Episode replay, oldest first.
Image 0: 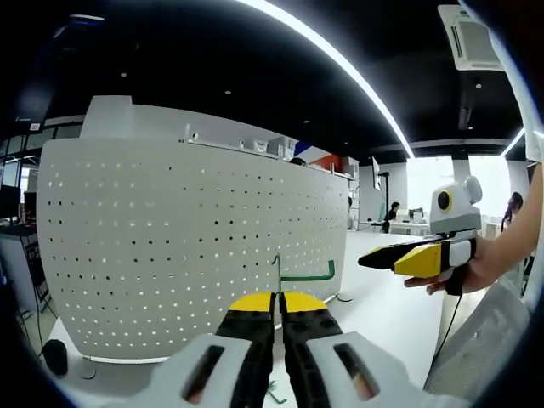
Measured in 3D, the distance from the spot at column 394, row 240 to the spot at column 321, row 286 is 127.0 cm.
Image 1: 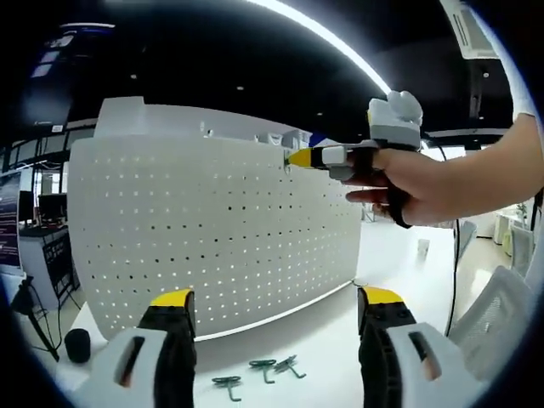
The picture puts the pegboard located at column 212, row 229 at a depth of 27.8 cm.
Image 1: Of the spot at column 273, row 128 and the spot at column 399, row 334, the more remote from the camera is the spot at column 273, row 128.
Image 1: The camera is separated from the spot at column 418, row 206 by 14.6 cm.
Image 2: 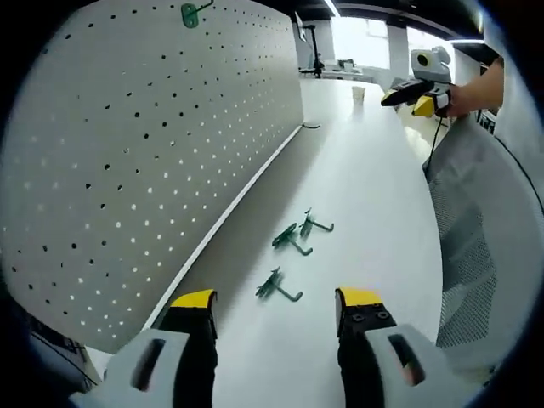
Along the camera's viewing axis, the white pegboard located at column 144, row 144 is 13.9 cm out.
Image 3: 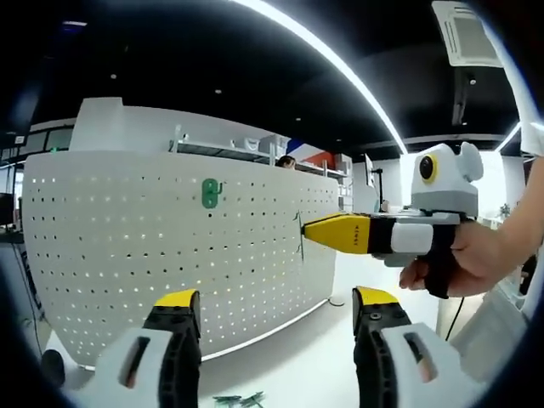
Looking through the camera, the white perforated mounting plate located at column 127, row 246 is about 17.6 cm away.
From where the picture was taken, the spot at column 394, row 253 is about 11.4 cm away.
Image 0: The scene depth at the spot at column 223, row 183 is 27.0 cm.
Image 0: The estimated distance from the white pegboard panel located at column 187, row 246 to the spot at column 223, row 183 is 11.1 cm.
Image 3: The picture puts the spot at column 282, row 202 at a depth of 35.5 cm.
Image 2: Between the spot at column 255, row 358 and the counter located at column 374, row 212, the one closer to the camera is the spot at column 255, row 358.
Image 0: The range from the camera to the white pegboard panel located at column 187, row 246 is 23.6 cm.
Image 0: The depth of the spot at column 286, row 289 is 36.2 cm.
